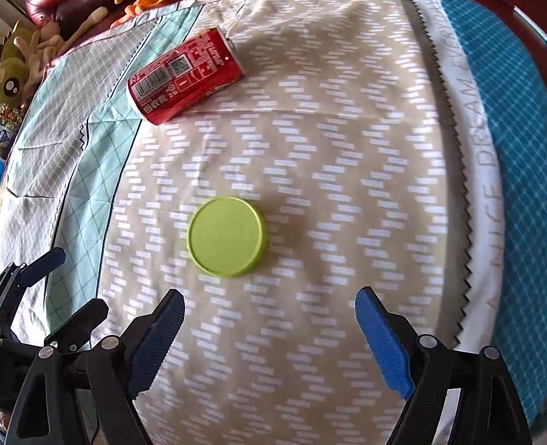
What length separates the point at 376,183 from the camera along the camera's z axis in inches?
6.43

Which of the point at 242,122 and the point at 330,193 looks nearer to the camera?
the point at 330,193

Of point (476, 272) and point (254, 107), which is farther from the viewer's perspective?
point (254, 107)

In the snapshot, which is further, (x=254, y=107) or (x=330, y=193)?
(x=254, y=107)

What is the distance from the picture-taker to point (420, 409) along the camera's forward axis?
43 millimetres

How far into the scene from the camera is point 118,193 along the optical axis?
7.92 inches

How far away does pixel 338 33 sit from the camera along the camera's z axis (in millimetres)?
194

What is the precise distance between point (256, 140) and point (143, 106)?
10.0 centimetres

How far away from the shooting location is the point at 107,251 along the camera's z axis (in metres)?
0.189

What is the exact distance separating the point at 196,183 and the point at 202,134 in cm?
4.5

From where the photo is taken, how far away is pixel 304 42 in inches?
7.76

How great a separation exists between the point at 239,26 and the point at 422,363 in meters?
0.326

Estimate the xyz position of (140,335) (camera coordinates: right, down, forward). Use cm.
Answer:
(-4.7, 4.0, 7.3)

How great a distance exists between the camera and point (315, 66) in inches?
7.51

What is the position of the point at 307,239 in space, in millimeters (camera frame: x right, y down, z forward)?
(22, 11, 164)

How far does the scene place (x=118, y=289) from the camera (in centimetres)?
18.0

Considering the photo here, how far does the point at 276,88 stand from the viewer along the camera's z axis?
19.2 centimetres

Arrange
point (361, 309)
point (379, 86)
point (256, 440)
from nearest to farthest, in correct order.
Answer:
point (361, 309)
point (256, 440)
point (379, 86)

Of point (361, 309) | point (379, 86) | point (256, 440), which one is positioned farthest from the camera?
point (379, 86)

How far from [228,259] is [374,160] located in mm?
124

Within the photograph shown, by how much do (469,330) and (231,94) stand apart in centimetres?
26.7

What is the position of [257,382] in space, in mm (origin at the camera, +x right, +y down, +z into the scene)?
(-11, 110, 146)
